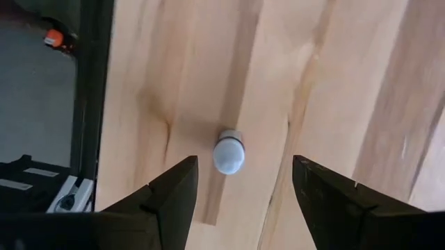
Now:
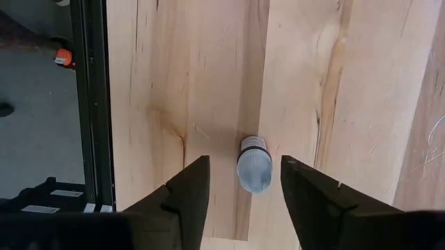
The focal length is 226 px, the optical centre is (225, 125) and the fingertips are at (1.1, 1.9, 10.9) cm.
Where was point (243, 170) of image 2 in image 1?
[219, 155]
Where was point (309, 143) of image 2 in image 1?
[279, 141]
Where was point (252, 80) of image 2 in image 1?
[236, 80]
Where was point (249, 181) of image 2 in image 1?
[224, 165]
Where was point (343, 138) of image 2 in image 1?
[308, 141]
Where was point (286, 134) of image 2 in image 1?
[260, 131]
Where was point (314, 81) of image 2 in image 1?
[289, 88]
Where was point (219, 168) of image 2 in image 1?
[198, 154]
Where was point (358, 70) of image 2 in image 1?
[326, 85]
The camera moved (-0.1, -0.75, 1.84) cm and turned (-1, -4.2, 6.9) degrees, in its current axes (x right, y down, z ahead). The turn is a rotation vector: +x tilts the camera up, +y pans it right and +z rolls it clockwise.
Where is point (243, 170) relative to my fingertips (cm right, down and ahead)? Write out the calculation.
Same point in image 1: (219, 155)
Lens distortion: small
Without the rotation = (219, 155) rotated by (1, 4.2, -6.9) degrees = (239, 151)
Shift in y = 151 − 170 = -19 px
Pixels from centre = 151 − 125 = 26 px
Depth = (focal length × move down − pixels from centre × move ahead) / shift = (226 × (-0.75) − 26 × 1.84) / (-19) = (-169.5 − 47.84) / (-19) = -217.34 / (-19) = 11.4 cm
Right of the camera = (x − centre x) × depth / focal length = (243 − 225) × 11.4 / 226 = 0.9 cm
Down from the camera = (y − centre y) × depth / focal length = (170 − 125) × 11.4 / 226 = 2.3 cm
Offset = (right, down, depth) − fingertips = (0.9, 2.3, 11.4) − (1.1, 1.9, 10.9) = (-0.2, 0.4, 0.5) cm
Is that point where the fingertips would close? yes
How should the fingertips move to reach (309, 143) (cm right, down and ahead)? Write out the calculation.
Same point in image 1: (279, 141)
Lens distortion: small
Without the rotation = (279, 141) rotated by (1, 4.2, -6.9) degrees = (298, 130)
Shift in y = 130 − 143 = -13 px
Pixels from centre = 130 − 125 = 5 px
Depth = (focal length × move down − pixels from centre × move ahead) / shift = (226 × (-0.75) − 5 × 1.84) / (-13) = (-169.5 − 9.2) / (-13) = -178.7 / (-13) = 13.7 cm
Right of the camera = (x − centre x) × depth / focal length = (309 − 225) × 13.7 / 226 = 5.1 cm
Down from the camera = (y − centre y) × depth / focal length = (143 − 125) × 13.7 / 226 = 1.1 cm
Offset = (right, down, depth) − fingertips = (5.1, 1.1, 13.7) − (1.1, 1.9, 10.9) = (4.0, -0.8, 2.8) cm
Is that point where the fingertips would close? no
